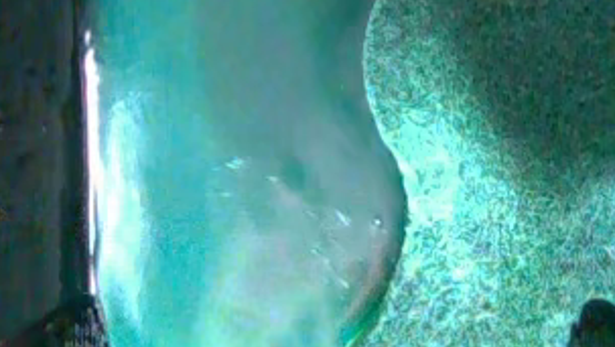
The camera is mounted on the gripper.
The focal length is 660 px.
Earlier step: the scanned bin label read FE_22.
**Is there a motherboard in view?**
No, there isn't.

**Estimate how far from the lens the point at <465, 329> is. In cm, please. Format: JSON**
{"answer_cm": 13.5}

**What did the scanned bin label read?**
The scanned bin label read FE_22.

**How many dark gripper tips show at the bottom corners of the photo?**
Two

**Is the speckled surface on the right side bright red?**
No, the speckled surface on the right looks green and teal.

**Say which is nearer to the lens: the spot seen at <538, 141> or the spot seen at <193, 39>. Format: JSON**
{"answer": "spot seen at <538, 141>"}

